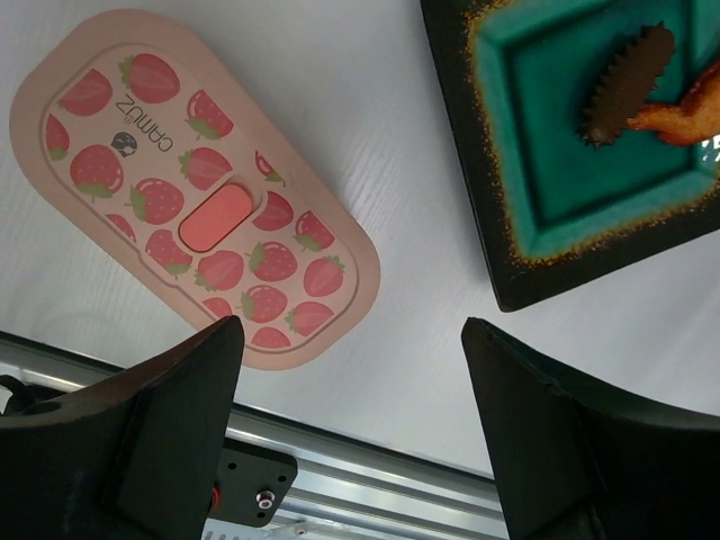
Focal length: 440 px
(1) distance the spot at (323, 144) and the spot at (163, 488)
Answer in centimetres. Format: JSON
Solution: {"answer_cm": 21.3}
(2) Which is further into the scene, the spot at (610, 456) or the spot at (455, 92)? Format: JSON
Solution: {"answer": "spot at (455, 92)"}
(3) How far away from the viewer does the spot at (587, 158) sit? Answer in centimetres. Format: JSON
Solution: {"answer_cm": 28.5}
